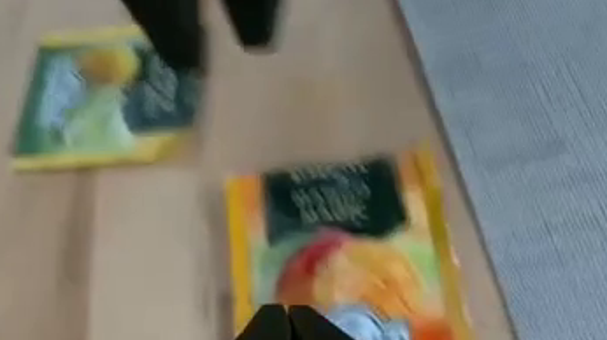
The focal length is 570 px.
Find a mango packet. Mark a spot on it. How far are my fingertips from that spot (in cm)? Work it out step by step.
Where the fingertips would meet: pixel (294, 325), depth ≈ 10.9 cm
Mango packet: pixel (341, 244), depth ≈ 17.0 cm
Ahead = object depth - fingertip depth = 17.0 - 10.9 = 6.1 cm
Right of the fingertips ≈ 2.0 cm
Down from the fingertips ≈ -1.4 cm
Distance = √(ahead² + right² + down²) = √(6.1² + 2.0² + (-1.4)²) = 6.6 cm
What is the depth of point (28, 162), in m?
0.22
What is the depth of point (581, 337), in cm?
14.7
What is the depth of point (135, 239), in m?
0.19
